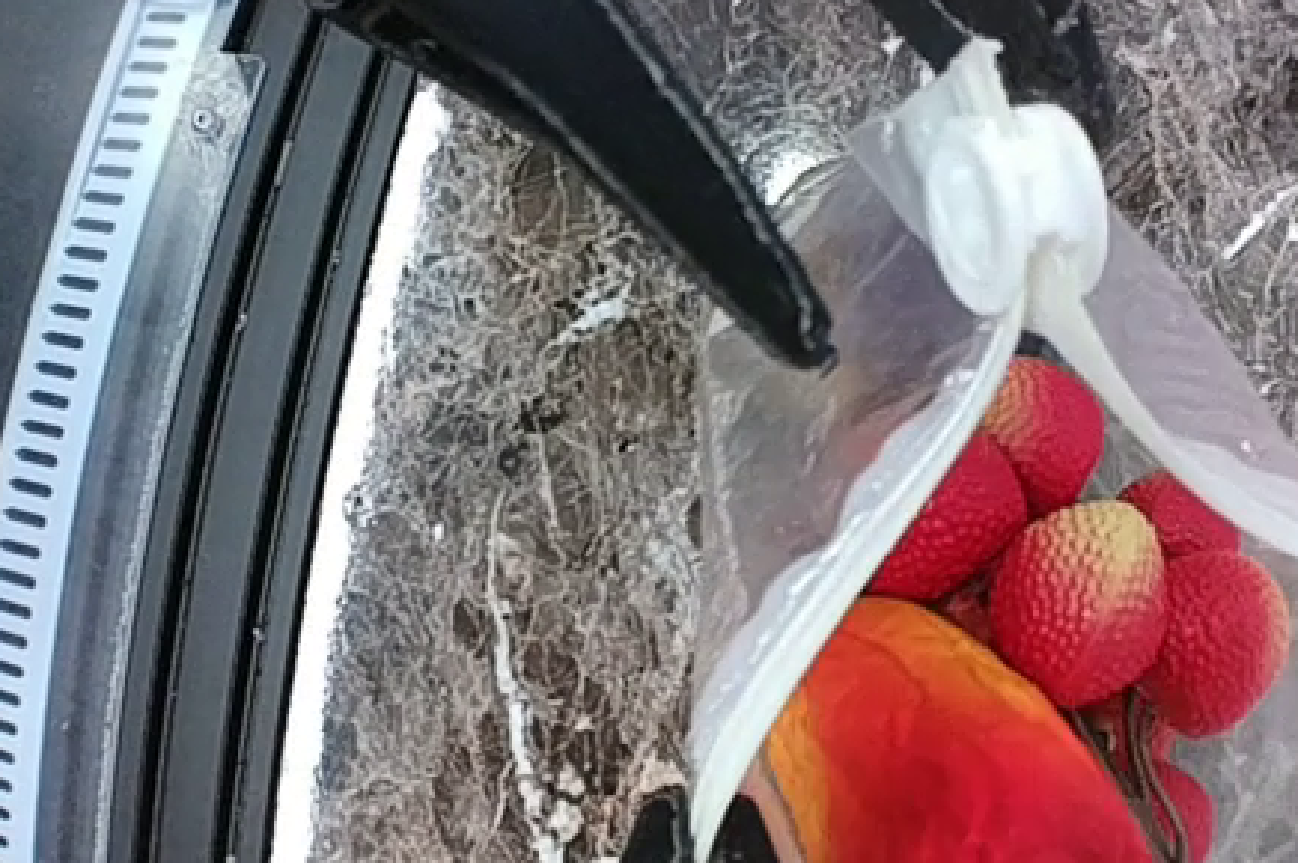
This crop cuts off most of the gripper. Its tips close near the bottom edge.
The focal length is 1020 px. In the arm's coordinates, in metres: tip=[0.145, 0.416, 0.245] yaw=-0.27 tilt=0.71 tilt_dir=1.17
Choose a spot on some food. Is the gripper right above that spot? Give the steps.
Food: pixel (1076, 608)
Spot straight below the gripper: (621, 660)
Offset right in the image ≈ 0.082 m
Offset up in the image ≈ 0.019 m
Image right, in the arm's axes = (cos(yaw), sin(yaw)) = (cos(-0.27), sin(-0.27)) = (0.964, -0.267)
Image up, in the arm's axes = (-sin(yaw), cos(yaw)) = (0.267, 0.964)
Move = offset right · image right + offset up · image up = 0.082 · (0.964, -0.267) + 0.019 · (0.267, 0.964) = (0.084, -0.004) m
Target = tip + move = (0.145, 0.416) + (0.084, -0.004) = (0.229, 0.412) m
Length of the move = √(0.084² + (-0.004)²) = 0.084 m
Lined up (within 0.02 m)? 0.084 ≥ 0.02, so no
